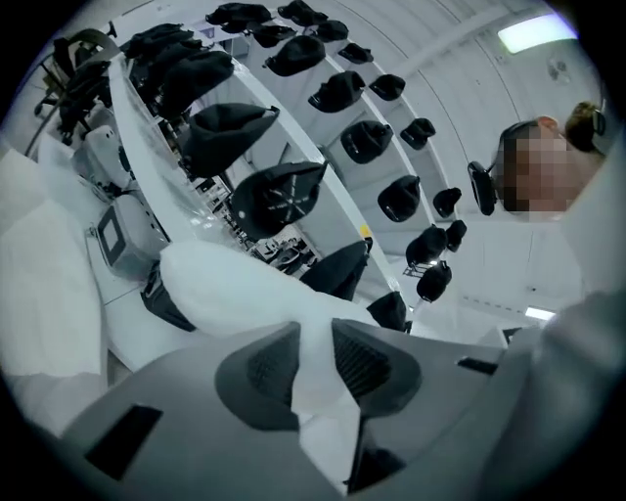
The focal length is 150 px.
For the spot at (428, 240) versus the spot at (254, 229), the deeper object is the spot at (428, 240).
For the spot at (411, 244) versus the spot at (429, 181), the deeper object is the spot at (429, 181).
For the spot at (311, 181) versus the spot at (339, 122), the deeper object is the spot at (339, 122).
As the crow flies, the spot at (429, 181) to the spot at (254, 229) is 44.3 inches.
